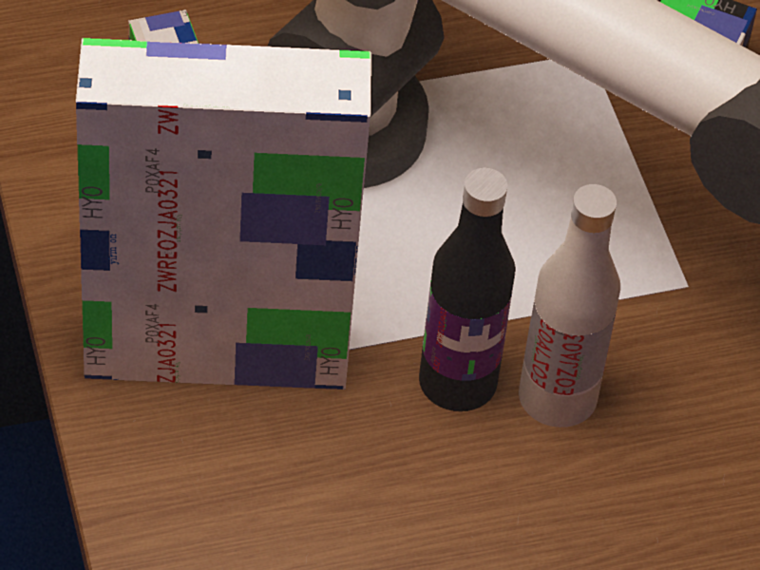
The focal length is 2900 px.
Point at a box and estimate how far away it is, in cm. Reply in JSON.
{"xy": [219, 211], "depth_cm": 201.3}
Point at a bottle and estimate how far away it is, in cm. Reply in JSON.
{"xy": [573, 316], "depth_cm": 206.5}
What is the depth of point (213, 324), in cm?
211.6
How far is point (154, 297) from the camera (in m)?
2.091
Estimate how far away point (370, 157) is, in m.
2.276
